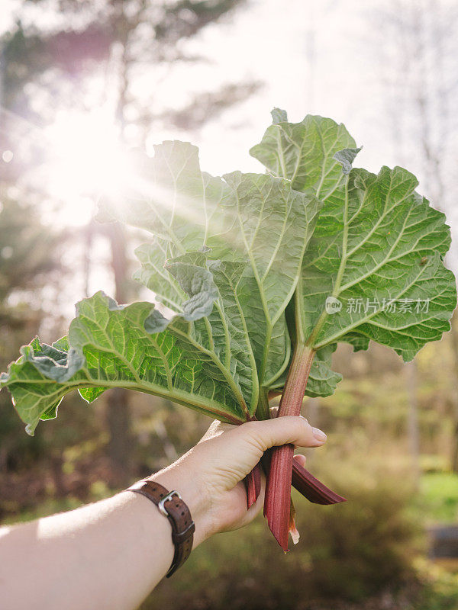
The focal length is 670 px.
(1) wondering how long the red rhubarb stalk @ x=285, y=451 is
Round it.
Solution: 15 centimeters
(2) Before I pick it up, is the green rhubarb leaf @ x=227, y=235 wider than 8 centimeters?
Solution: Yes
(3) The wristwatch @ x=173, y=515 and the red rhubarb stalk @ x=285, y=451: distance? Round it.
Solution: 10 centimeters
